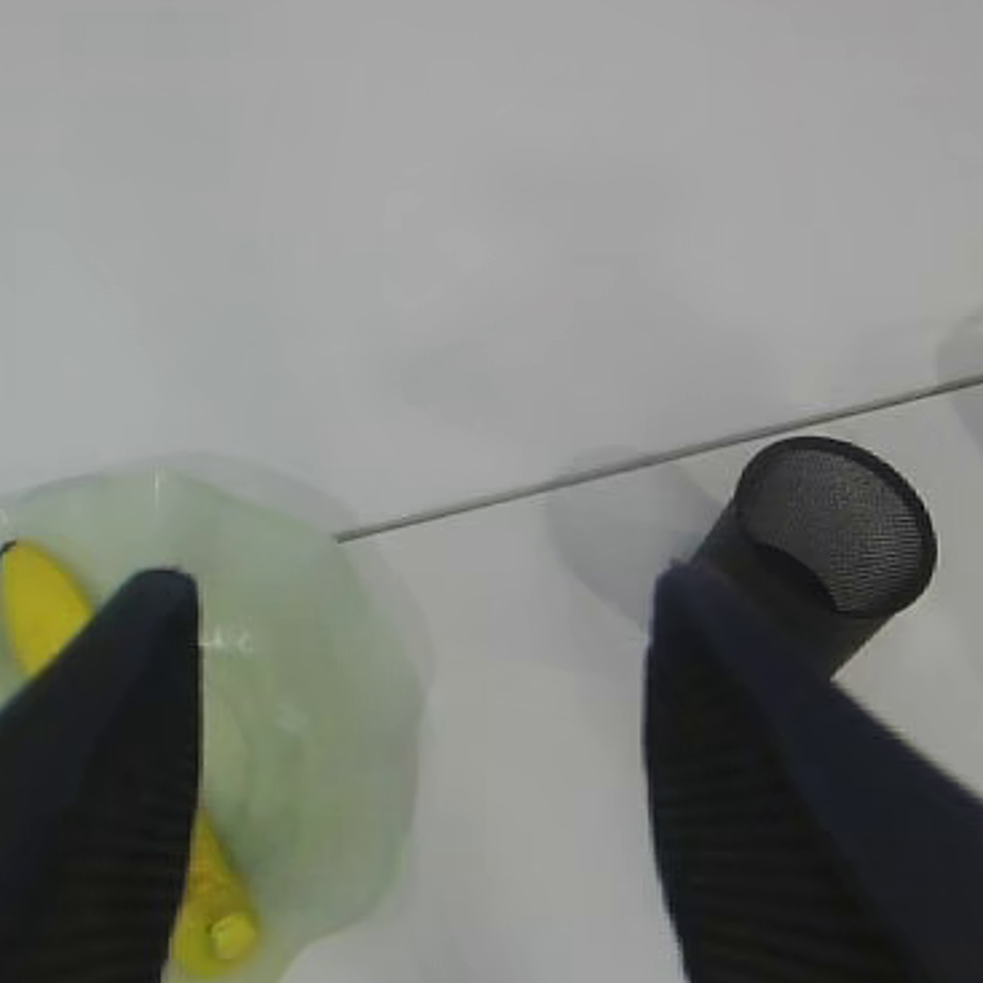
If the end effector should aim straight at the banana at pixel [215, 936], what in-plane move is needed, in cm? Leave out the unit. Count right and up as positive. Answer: -7.0, -29.7
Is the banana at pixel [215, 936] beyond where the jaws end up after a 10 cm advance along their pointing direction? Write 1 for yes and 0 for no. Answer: 1
